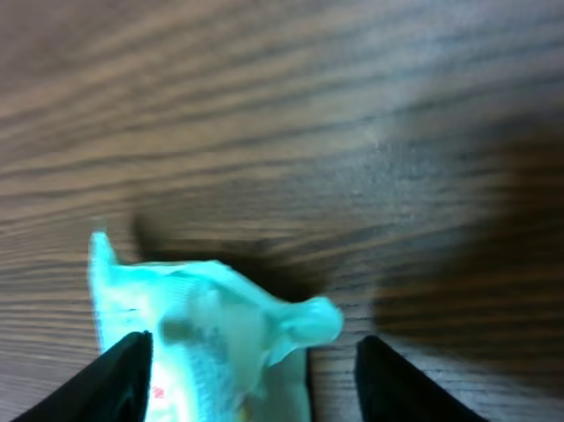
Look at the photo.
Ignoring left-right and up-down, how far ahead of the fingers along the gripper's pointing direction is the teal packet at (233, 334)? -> 1.3 cm
